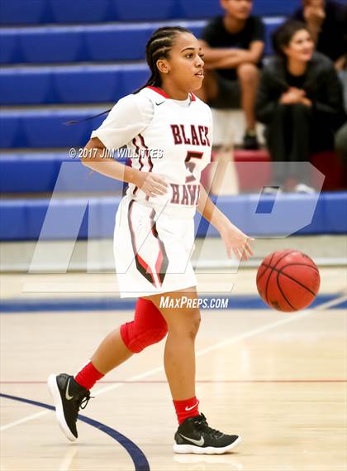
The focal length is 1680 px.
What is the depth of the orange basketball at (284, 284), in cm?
666.6
